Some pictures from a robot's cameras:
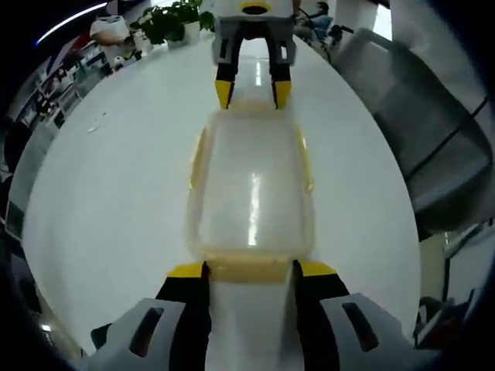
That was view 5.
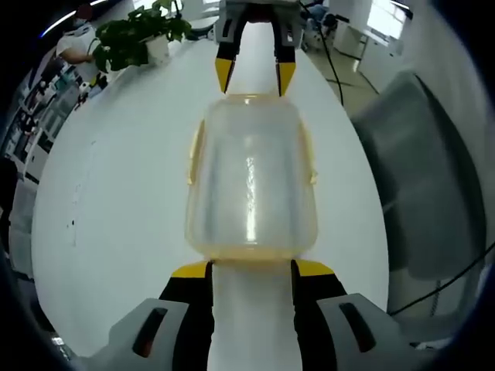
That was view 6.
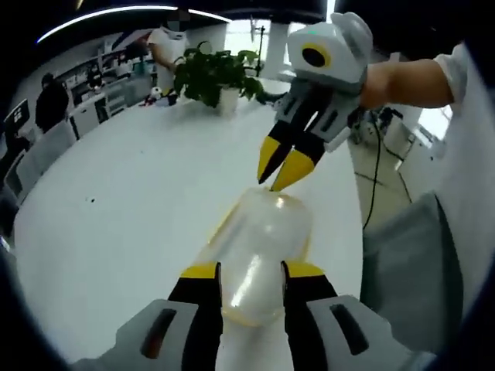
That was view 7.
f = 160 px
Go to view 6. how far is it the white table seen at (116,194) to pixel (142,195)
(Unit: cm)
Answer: 6.7 cm
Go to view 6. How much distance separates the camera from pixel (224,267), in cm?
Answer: 17.5 cm
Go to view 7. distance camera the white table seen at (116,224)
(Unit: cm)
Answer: 23.5 cm
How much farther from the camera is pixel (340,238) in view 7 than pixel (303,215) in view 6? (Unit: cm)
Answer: 7.7 cm
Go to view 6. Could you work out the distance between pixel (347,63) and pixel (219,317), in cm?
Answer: 359.7 cm
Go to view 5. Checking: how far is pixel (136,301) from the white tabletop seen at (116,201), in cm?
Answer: 12.1 cm
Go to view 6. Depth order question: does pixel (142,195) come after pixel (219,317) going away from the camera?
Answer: yes
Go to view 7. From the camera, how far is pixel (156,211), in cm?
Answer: 27.5 cm
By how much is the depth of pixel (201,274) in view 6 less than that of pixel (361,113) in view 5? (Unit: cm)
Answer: 13.4 cm
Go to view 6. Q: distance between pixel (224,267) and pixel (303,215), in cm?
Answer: 11.6 cm
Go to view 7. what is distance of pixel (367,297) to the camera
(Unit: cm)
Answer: 19.6 cm
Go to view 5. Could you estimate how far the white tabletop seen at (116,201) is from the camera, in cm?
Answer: 15.2 cm
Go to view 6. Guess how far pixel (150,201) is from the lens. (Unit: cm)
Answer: 20.6 cm
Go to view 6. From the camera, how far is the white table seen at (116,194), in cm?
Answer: 21.1 cm
